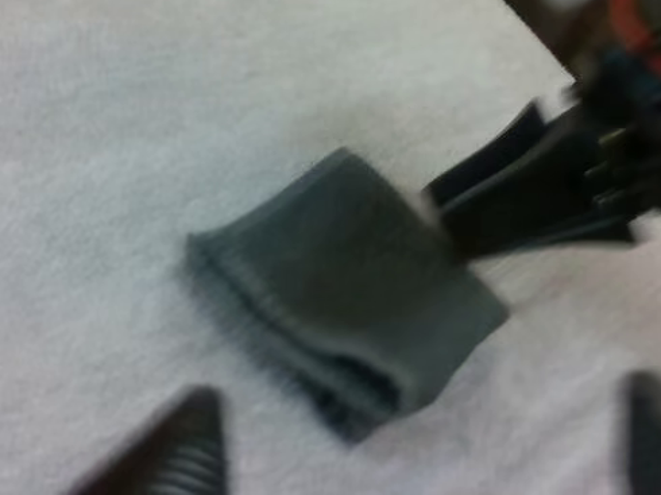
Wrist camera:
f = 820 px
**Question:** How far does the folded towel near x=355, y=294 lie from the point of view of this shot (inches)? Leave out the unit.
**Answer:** 17.4

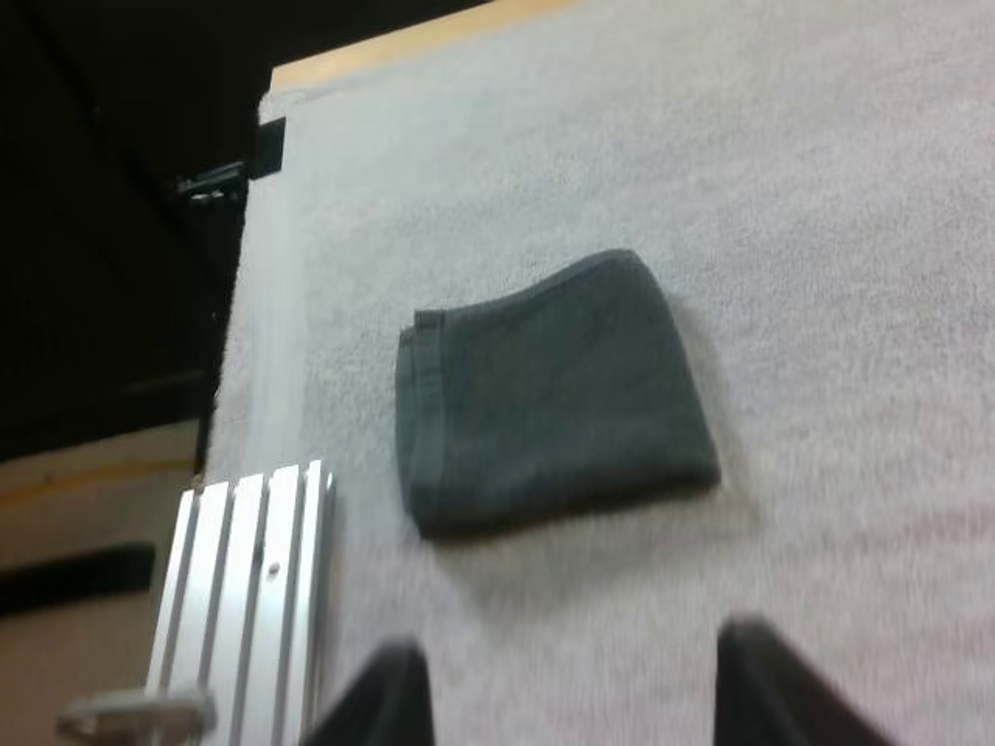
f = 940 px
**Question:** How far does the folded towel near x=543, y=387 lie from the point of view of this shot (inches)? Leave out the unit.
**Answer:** 18.1

